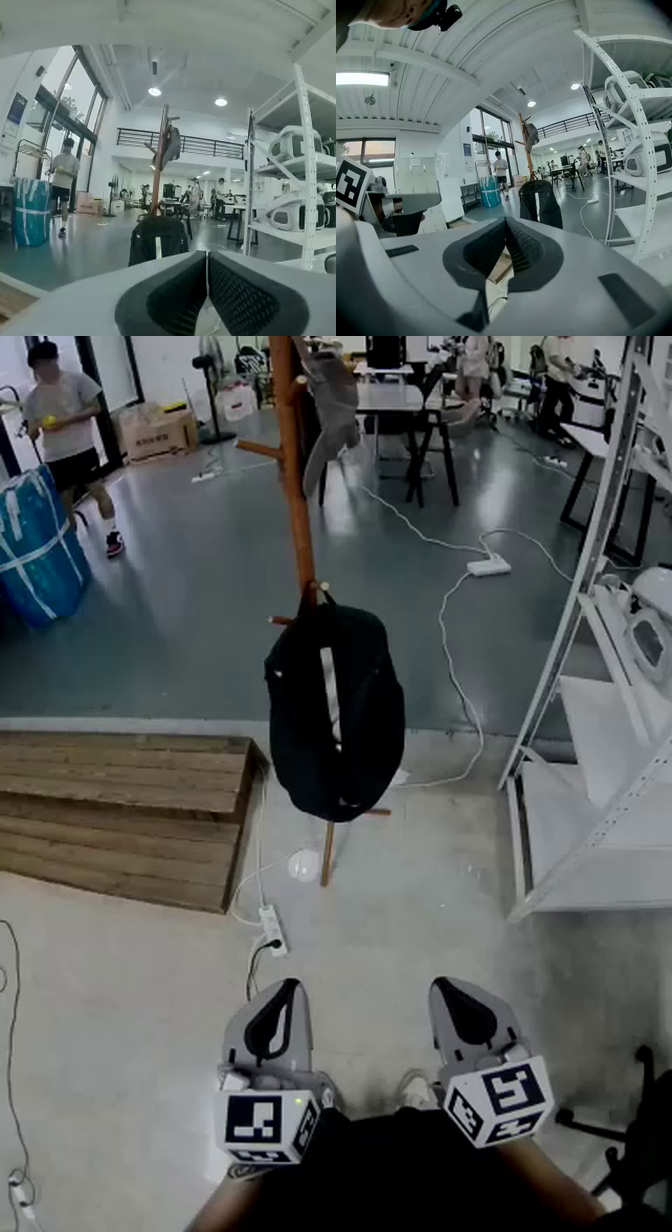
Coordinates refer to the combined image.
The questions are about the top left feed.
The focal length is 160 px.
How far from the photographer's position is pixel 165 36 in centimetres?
129.4

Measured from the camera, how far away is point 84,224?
3.534 m

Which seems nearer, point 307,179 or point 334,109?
point 307,179

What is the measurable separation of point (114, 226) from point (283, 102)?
13.011 ft

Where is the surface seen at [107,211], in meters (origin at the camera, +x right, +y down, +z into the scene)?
(-2.054, 1.398, 5.211)

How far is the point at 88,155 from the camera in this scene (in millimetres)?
5459

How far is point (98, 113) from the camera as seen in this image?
18.915 ft

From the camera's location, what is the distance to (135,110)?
7.059m

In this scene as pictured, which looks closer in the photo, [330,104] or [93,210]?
[330,104]

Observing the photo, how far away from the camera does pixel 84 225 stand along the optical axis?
3.444 m

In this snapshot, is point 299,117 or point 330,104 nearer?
point 330,104

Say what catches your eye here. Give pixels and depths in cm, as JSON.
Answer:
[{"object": "bag", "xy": [159, 238], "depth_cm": 74.8}]

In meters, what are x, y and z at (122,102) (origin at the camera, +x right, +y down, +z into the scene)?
(-2.012, -2.831, 6.739)

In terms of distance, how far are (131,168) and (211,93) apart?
173.36 inches

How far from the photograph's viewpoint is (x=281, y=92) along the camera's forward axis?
2.778 feet

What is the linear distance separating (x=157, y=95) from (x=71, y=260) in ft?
19.562

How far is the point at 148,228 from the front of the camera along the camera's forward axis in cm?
71.1

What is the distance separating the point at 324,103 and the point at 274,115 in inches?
14.73
